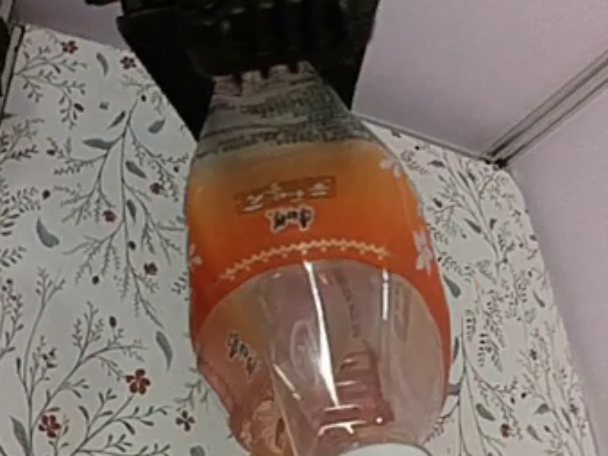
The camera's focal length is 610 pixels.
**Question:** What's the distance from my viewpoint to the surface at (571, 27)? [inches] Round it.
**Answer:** ~28 inches

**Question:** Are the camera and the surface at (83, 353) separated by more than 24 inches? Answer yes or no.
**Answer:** no

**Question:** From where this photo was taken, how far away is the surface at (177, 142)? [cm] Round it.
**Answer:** ~57 centimeters

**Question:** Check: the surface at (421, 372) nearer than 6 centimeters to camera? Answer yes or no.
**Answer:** no

